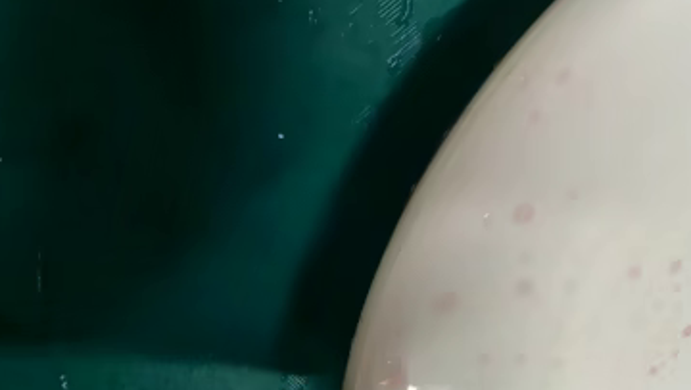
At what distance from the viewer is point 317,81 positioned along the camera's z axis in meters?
0.092

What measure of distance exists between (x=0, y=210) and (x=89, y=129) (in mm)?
18

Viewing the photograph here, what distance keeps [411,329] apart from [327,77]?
42 mm

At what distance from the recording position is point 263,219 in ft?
0.315

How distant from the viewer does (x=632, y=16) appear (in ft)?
0.306

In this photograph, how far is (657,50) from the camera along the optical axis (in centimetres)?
9.5

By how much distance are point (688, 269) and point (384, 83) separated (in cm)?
6.3

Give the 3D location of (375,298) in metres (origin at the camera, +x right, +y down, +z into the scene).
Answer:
(0.005, 0.017, 0.099)

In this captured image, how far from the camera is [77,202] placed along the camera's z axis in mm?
91

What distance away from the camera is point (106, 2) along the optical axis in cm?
8.4

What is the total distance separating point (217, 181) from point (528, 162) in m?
0.048

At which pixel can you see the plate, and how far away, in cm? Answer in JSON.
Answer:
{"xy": [686, 246], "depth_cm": 10.6}

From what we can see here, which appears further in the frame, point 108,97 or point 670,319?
point 670,319

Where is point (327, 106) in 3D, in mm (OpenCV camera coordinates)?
(-3, -13, 93)

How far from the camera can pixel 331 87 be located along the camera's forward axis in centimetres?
9.2

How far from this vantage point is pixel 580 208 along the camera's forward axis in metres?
0.100
